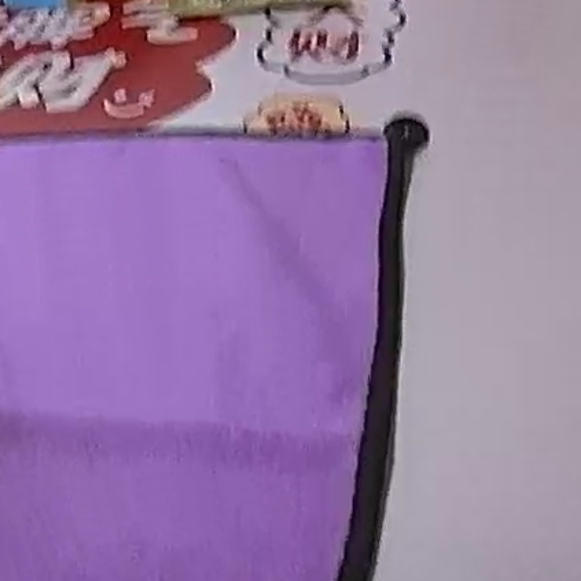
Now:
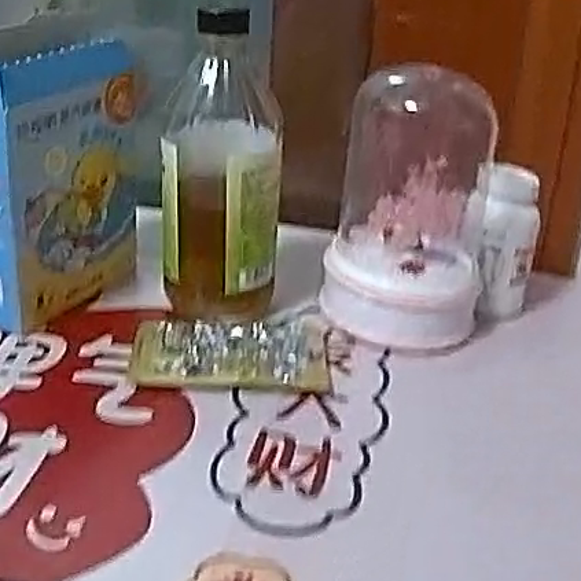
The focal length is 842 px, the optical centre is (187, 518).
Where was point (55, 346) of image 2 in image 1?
[100, 9]
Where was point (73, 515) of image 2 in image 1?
[143, 92]
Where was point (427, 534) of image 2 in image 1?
[454, 76]
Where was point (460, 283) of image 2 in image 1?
out of view
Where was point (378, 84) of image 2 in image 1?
out of view
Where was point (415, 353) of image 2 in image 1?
out of view
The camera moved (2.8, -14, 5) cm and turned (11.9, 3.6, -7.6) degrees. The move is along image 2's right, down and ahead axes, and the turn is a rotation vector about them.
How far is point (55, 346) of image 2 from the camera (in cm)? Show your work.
Same point in image 1: (100, 9)
Lens distortion: too large to triangulate
Estimated depth ≈ 51.0 cm
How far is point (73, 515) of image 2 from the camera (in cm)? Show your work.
Same point in image 1: (143, 92)
Lens distortion: too large to triangulate
Estimated depth ≈ 39.6 cm
